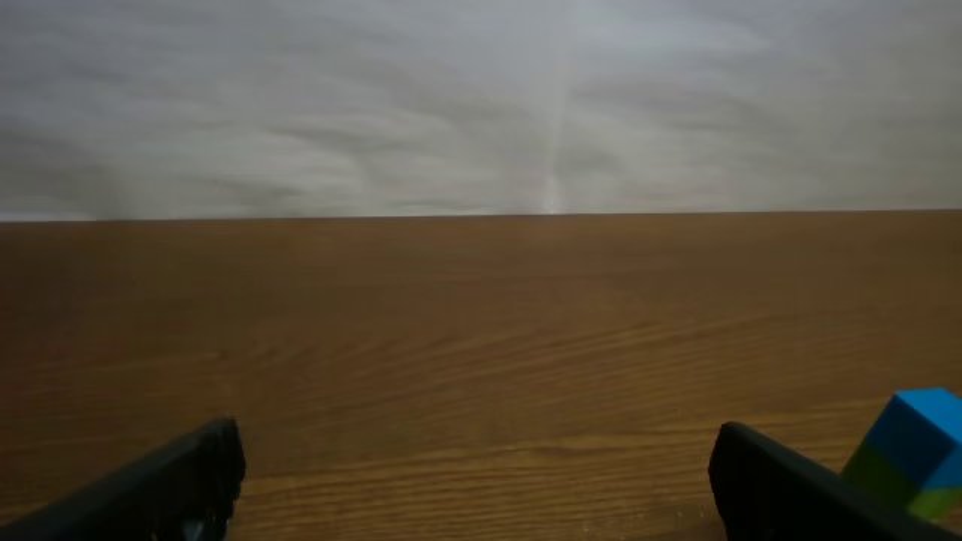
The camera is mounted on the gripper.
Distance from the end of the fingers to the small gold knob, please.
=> No small gold knob visible
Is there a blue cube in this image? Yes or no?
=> Yes
